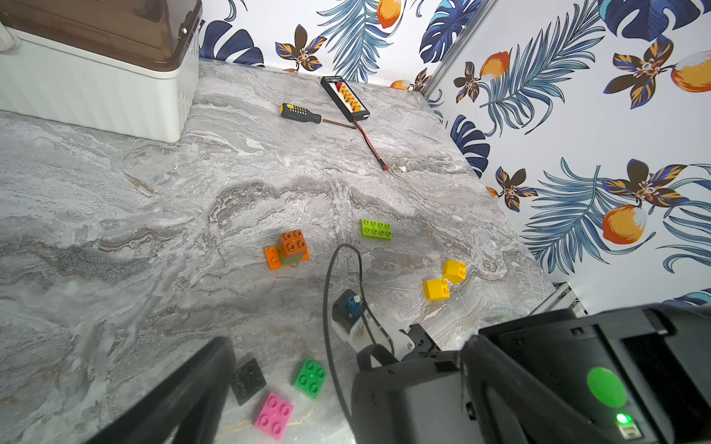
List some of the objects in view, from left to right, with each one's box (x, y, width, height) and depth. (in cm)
- white plastic container: [0, 29, 198, 114], 33.3 cm
- black square block: [231, 358, 35, 48], 27.9 cm
- pink toy brick: [254, 393, 39, 49], 27.5 cm
- orange toy brick: [265, 246, 45, 25], 37.2 cm
- yellow black screwdriver: [280, 103, 77, 26], 52.6 cm
- orange toy brick: [280, 230, 28, 30], 37.2 cm
- green toy brick: [294, 358, 32, 42], 30.6 cm
- black power strip: [321, 76, 49, 46], 63.3 cm
- green toy brick: [361, 219, 31, 22], 47.5 cm
- yellow toy brick: [423, 279, 27, 22], 45.7 cm
- yellow toy brick: [443, 260, 24, 24], 49.6 cm

